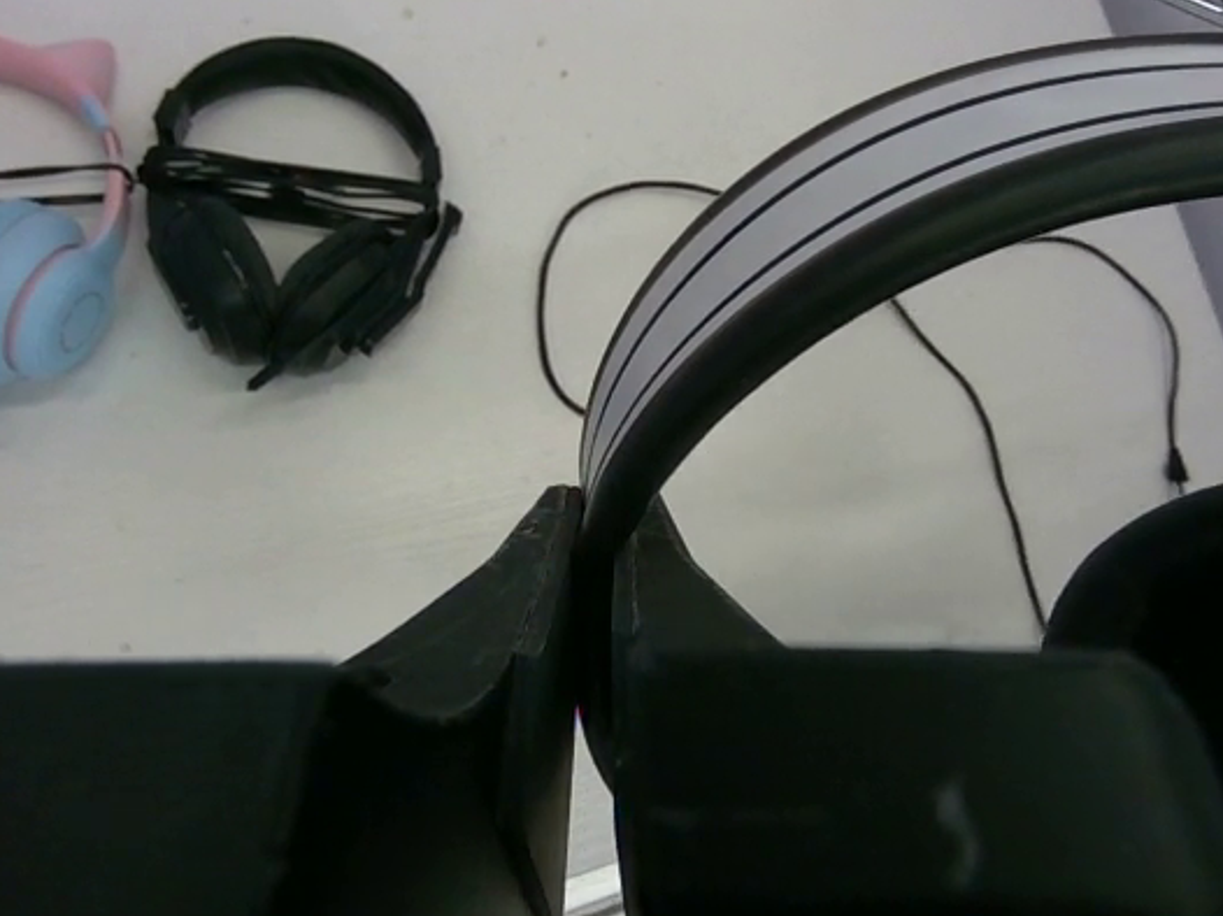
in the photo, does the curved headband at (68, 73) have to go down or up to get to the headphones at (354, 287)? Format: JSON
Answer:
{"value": "down"}
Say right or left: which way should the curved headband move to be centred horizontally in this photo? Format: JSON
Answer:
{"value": "right"}
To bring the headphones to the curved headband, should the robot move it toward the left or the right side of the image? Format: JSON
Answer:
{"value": "left"}
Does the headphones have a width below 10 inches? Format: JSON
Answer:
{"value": true}
